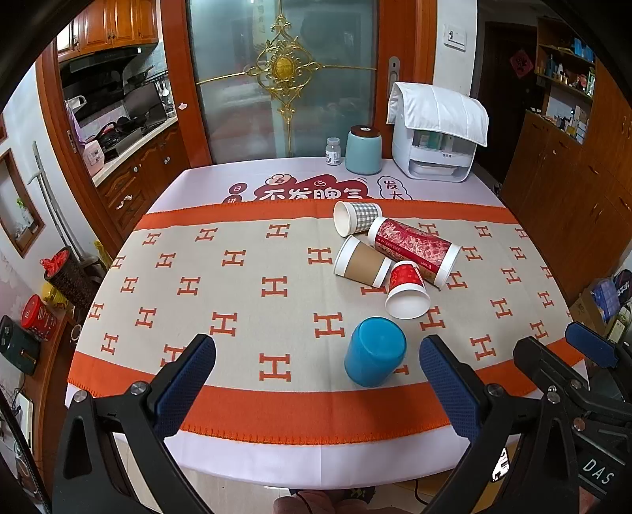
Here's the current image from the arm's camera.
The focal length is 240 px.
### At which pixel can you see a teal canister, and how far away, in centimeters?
(363,150), 65.4 cm

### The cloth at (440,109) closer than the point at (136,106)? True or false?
True.

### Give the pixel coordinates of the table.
(221,289)

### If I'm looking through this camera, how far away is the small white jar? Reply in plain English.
The range from the camera to the small white jar is 72.6 cm.

